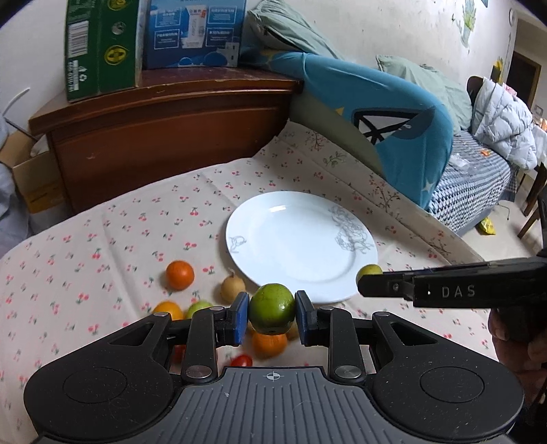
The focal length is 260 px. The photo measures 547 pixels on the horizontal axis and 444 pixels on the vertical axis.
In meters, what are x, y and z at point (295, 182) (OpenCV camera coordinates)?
(0.040, -0.097, 0.461)

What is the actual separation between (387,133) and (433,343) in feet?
1.125

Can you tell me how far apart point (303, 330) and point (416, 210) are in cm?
31.9

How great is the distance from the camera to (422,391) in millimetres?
47

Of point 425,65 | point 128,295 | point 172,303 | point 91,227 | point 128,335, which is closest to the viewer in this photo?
point 128,335

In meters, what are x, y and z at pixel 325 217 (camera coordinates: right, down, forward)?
(0.080, -0.029, 0.390)

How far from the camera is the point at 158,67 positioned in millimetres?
491

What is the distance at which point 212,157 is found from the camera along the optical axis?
46.9 centimetres

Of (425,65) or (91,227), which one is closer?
(91,227)

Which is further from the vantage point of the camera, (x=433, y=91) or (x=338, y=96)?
(x=433, y=91)

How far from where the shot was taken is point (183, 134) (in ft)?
1.323

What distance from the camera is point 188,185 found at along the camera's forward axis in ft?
1.330

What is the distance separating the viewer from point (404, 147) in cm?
31.6

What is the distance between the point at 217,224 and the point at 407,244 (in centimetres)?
29.2

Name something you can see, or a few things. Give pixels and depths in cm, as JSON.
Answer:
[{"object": "wooden cabinet", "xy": [164, 137], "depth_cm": 38.5}, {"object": "green fruit", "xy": [272, 307], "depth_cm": 13.1}]

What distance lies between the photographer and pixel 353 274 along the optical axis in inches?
12.08

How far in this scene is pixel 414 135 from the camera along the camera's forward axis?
0.971 ft
